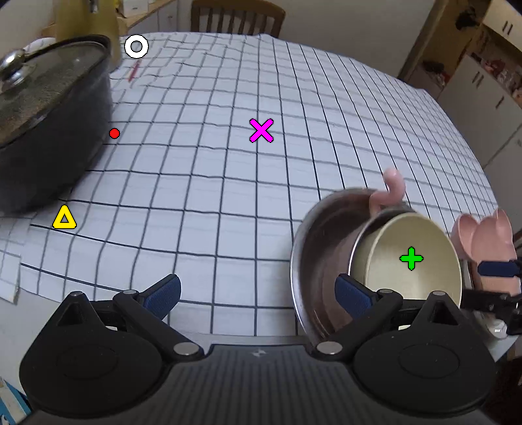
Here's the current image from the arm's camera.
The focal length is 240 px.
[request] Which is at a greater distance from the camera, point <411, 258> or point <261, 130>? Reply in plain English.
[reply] Point <261, 130> sits farther back.
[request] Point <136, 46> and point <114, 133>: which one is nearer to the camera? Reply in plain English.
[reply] The closer one is point <114, 133>.
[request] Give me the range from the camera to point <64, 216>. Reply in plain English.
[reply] Estimated at 8.5 inches.
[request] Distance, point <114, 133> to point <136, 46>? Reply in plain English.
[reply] Approximately 13.9 inches.
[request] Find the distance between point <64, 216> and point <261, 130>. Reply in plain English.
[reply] Approximately 11.2 inches.
